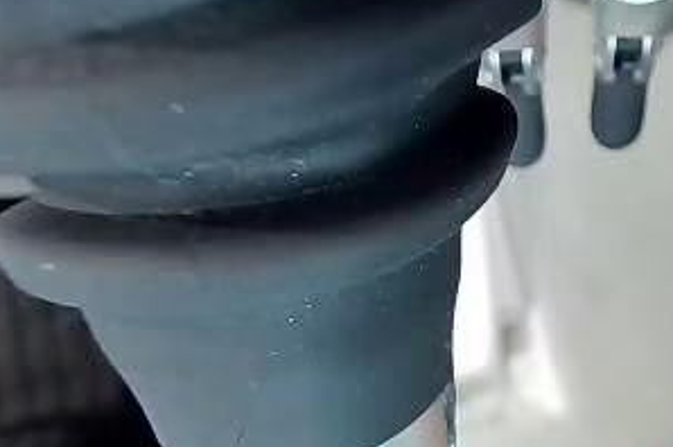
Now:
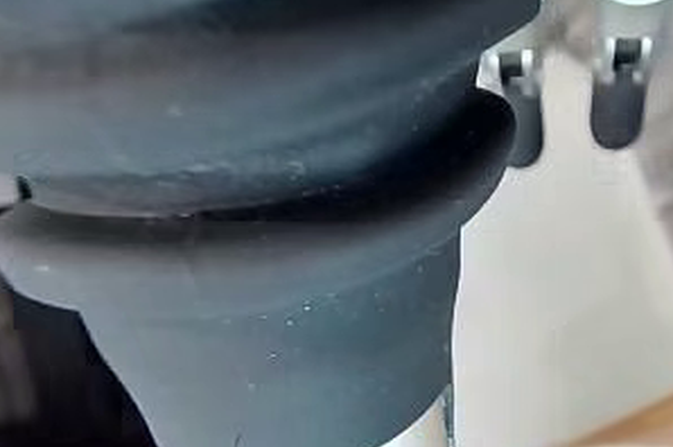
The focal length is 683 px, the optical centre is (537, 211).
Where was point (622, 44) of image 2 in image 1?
on the gripper
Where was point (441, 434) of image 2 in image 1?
on the gripper
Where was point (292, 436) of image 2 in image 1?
on the gripper
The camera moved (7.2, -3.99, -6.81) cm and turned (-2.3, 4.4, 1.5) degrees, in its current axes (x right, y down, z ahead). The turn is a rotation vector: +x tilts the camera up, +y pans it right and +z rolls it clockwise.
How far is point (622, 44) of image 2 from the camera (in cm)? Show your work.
Same point in image 1: it moves with the camera, so can't triangulate
Estimated depth ≈ 16.1 cm
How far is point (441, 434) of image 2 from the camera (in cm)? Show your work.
Same point in image 1: it moves with the camera, so can't triangulate
Estimated depth ≈ 8.3 cm
